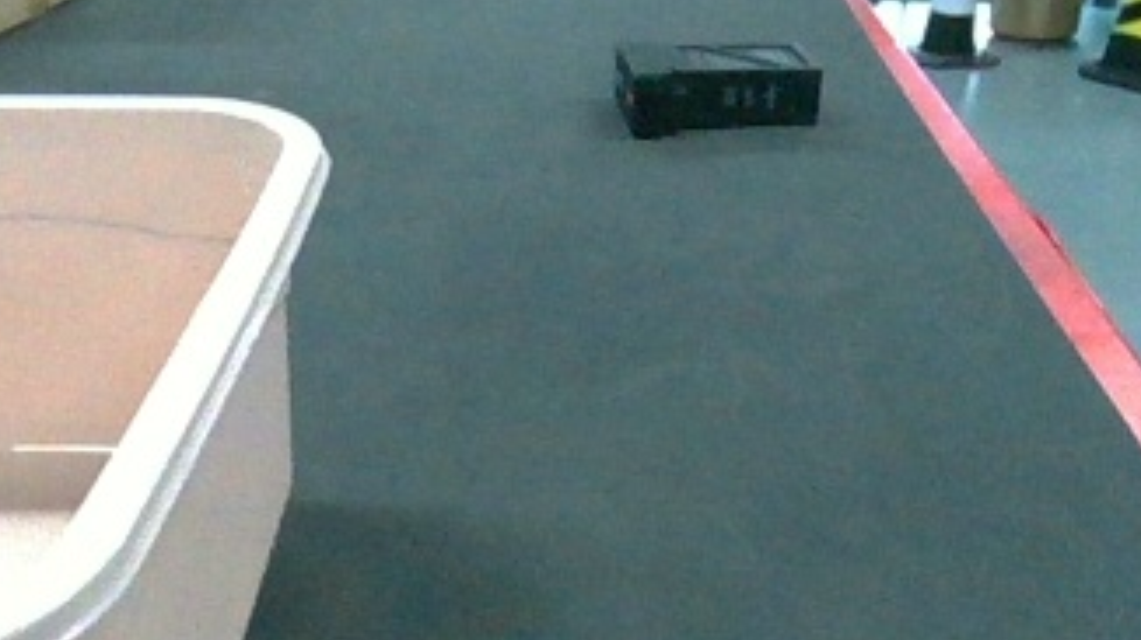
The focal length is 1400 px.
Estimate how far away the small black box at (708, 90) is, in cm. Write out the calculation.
Real span ≈ 14.4 cm
Edge pixels: (617, 90), (817, 90)
Span in the image = 817 − 617 = 200 px
Distance from the camera = focal length × real span ÷ span in the image = 1400 × 14.4 ÷ 200 = 100.8 cm
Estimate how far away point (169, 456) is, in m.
0.285
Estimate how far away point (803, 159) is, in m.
0.943
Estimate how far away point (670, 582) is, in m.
0.512
